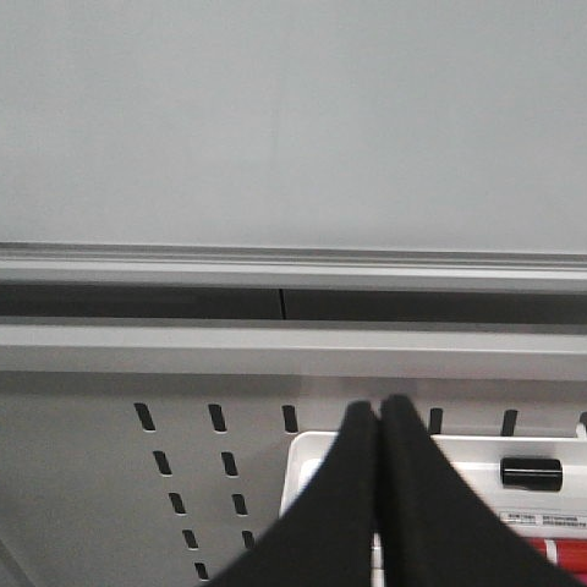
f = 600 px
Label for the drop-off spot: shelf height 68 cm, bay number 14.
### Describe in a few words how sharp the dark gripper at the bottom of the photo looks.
Blurry and out of focus

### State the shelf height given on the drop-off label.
The shelf height on the label is 68 cm.

### Need the loose black cap at column 533, row 472's length. In centimeters, please.
~3.2 centimeters

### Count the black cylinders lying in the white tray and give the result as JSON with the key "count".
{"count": 1}

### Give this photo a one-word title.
Shelving

